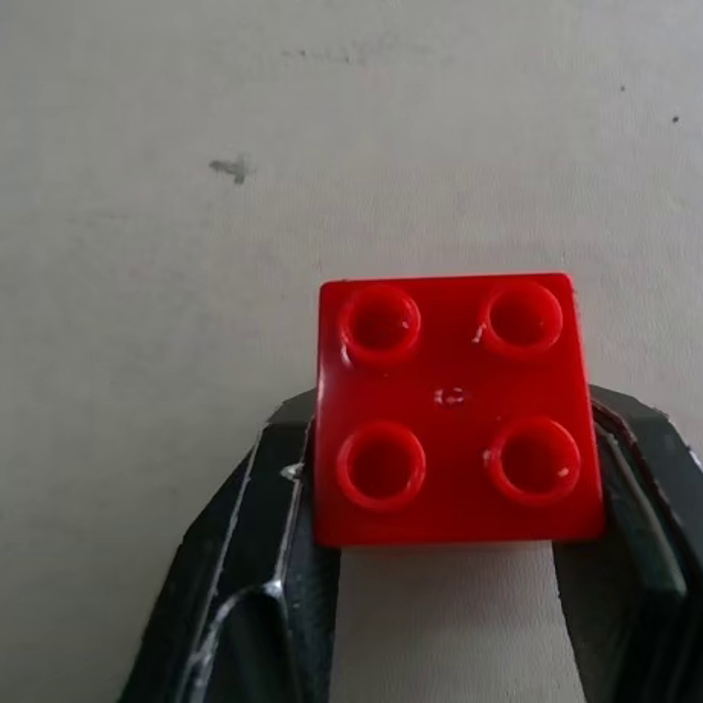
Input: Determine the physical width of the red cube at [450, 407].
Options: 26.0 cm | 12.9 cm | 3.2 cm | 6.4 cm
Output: 3.2 cm
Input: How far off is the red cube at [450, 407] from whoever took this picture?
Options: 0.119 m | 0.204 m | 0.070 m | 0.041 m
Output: 0.070 m
